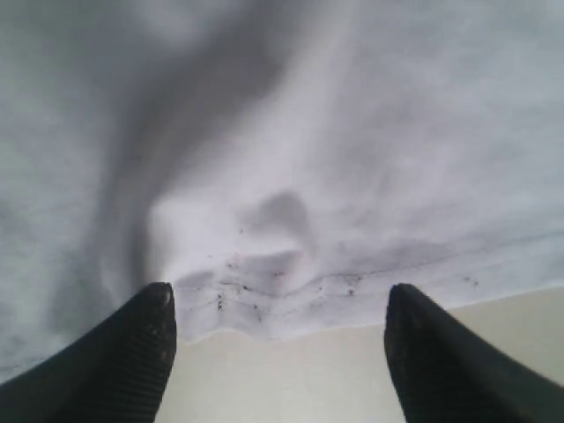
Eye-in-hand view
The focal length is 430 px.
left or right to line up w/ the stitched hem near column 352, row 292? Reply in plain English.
The stitched hem near column 352, row 292? right.
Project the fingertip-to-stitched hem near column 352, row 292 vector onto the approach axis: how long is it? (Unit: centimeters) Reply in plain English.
About 3.0 cm.
